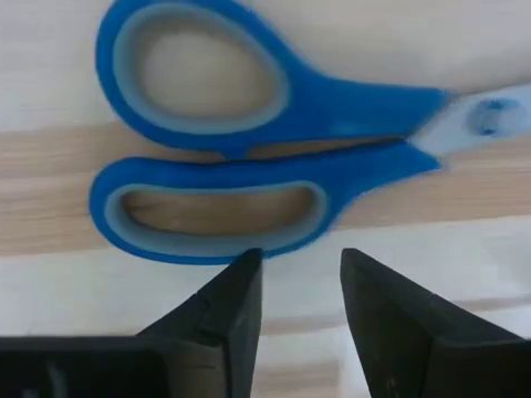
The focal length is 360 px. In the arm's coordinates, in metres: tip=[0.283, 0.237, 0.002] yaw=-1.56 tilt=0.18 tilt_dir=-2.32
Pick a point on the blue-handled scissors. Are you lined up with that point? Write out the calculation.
Blue-handled scissors: at (283, 170)
Where the gripper would land: (298, 248)
Offset right in the picture ≈ -0.005 m
Offset up in the picture ≈ 0.027 m
Picture right, in the arm's axes = (cos(yaw), sin(yaw)) = (cos(-1.56), sin(-1.56)) = (0.011, -1.000)
Picture up, in the arm's axes = (-sin(yaw), cos(yaw)) = (1.000, 0.011)
Move = offset right * picture right + offset up * picture up = -0.005 * (0.011, -1.000) + 0.027 * (1.000, 0.011) = (0.027, 0.005) m
New position = tip + move = (0.283, 0.237) + (0.027, 0.005) = (0.310, 0.242) m
Distance to move = sqrt(0.027^2 + 0.005^2) = 0.027 m
Lined up (within 0.02 m)? 0.027 >= 0.02, so no
